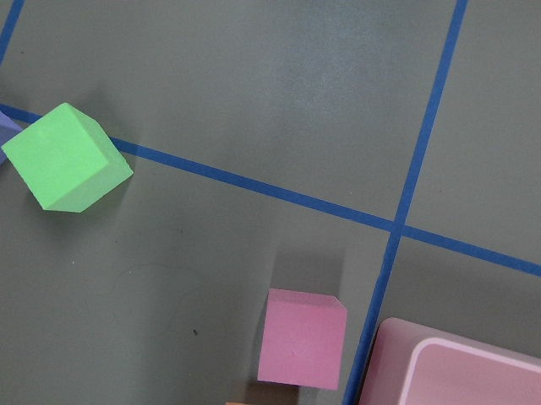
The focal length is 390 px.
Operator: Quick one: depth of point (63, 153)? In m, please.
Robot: 0.298 m
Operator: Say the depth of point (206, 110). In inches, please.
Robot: 14.2 in
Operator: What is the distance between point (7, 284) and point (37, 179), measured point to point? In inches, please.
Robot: 4.9 in
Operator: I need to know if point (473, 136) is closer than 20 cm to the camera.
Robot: Nope
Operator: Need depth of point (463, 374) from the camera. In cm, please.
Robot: 34.4 cm
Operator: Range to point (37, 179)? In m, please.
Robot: 0.297 m
